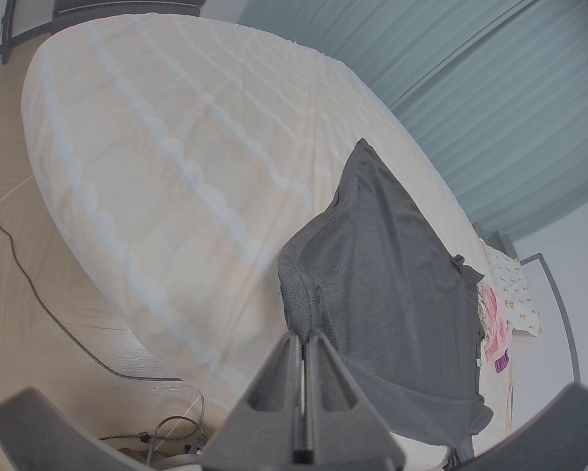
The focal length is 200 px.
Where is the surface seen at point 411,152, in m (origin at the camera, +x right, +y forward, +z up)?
(0.491, 0.710, 0.348)

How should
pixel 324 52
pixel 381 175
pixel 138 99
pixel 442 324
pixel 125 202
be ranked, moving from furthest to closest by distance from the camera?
pixel 324 52
pixel 381 175
pixel 442 324
pixel 138 99
pixel 125 202

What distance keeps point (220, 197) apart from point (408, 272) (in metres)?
0.261

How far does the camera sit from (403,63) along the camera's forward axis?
3.263 feet

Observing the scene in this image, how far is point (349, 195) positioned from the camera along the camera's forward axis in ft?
0.787

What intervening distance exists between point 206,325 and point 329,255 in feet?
0.390

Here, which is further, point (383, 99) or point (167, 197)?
point (383, 99)

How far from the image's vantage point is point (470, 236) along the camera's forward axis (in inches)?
34.13

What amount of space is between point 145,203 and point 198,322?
8.7 centimetres

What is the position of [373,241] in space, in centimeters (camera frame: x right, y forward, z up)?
(10.0, 23.6, -0.8)

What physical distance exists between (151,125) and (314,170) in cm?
18.2

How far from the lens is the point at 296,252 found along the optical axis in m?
0.155

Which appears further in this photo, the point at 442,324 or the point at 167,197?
the point at 442,324

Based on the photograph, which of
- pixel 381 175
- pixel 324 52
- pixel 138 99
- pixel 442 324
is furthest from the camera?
pixel 324 52

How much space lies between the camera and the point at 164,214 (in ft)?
0.396

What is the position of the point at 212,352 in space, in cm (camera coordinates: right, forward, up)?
(-5.3, 11.0, -7.5)

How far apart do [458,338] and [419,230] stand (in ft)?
0.742

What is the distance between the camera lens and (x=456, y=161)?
1.191 m

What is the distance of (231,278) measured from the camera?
13.0 centimetres

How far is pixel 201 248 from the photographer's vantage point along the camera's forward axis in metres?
0.127

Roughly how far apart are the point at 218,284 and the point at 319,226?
104mm

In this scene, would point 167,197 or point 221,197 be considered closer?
point 167,197

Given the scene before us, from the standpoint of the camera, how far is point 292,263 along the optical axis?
0.480 feet
